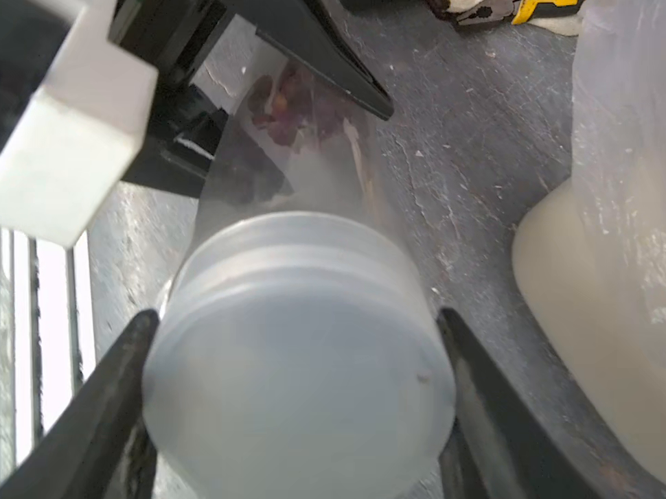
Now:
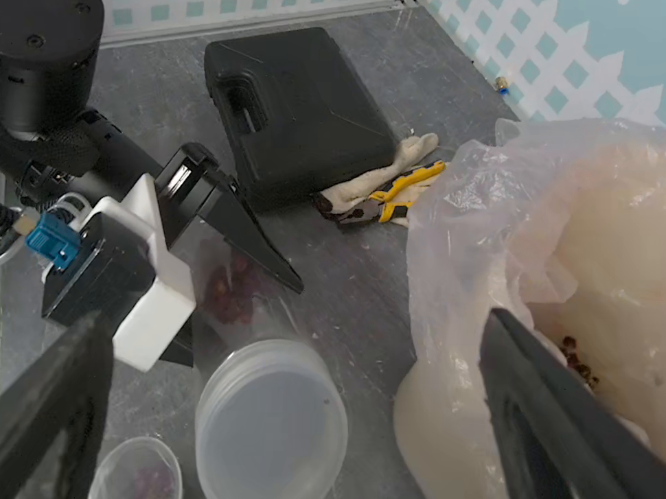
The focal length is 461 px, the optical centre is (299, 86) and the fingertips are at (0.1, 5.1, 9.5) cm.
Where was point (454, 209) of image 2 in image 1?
out of view
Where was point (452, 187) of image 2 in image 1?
out of view
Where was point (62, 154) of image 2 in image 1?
out of view
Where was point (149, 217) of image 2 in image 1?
out of view
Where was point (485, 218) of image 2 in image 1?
out of view
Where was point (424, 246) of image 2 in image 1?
[610, 58]
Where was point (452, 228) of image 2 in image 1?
out of view
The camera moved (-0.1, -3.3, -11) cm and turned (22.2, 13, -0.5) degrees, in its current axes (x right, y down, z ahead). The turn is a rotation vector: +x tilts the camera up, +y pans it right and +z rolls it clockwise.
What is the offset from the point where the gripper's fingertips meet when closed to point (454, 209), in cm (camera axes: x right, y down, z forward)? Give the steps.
Same point in image 1: out of view, so can't triangulate
Depth by eye: about 27.8 cm
Right of the camera: about 9.3 cm
Down from the camera: about 6.9 cm
From the fingertips = (right, down, depth) - fingertips = (9.3, 6.9, 27.8) - (0.1, 5.1, 9.5) = (9.2, 1.8, 18.3) cm
Between the fingers? no
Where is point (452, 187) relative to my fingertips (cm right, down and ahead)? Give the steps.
Same point in image 1: out of view, so can't triangulate
Depth by eye: about 28.9 cm
Right of the camera: about 9.6 cm
Down from the camera: about 5.9 cm
From the fingertips = (right, down, depth) - fingertips = (9.6, 5.9, 28.9) - (0.1, 5.1, 9.5) = (9.5, 0.8, 19.4) cm
Between the fingers? no
